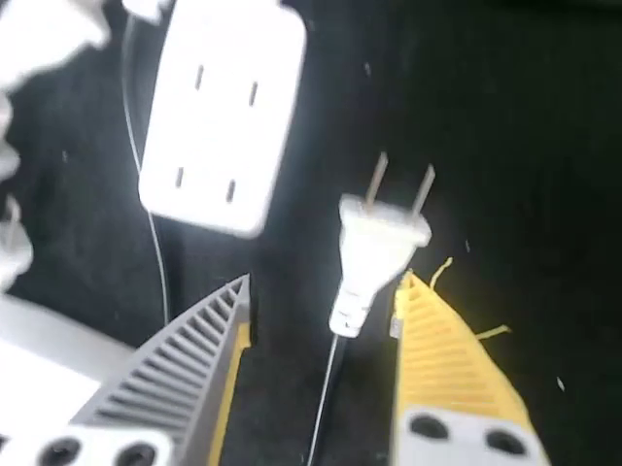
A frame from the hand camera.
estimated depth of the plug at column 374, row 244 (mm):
119
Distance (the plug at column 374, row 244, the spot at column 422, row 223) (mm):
15
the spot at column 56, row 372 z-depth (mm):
130
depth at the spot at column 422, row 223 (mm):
123
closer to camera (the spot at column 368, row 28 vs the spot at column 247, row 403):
spot at column 368, row 28
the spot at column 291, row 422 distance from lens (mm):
145
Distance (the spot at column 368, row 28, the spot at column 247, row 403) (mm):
117
